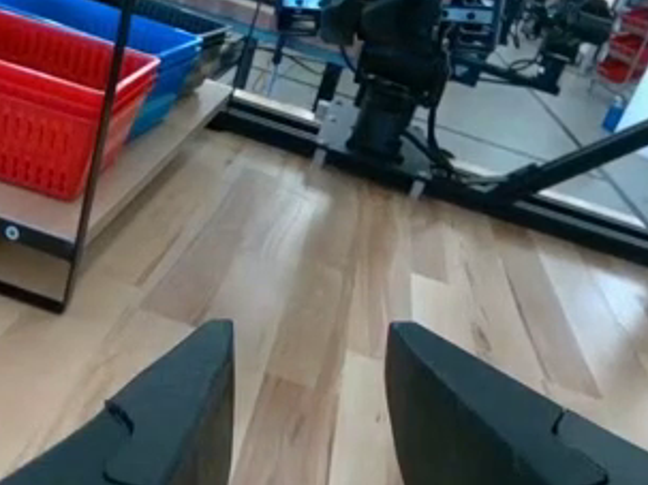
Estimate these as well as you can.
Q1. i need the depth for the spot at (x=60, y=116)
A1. About 36.3 centimeters.

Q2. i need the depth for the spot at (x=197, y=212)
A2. About 55.6 centimeters.

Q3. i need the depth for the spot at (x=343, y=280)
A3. About 52.8 centimeters.

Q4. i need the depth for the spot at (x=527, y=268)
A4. About 66.8 centimeters.

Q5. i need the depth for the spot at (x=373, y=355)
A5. About 44.9 centimeters.

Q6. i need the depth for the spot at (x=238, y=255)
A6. About 50.9 centimeters.

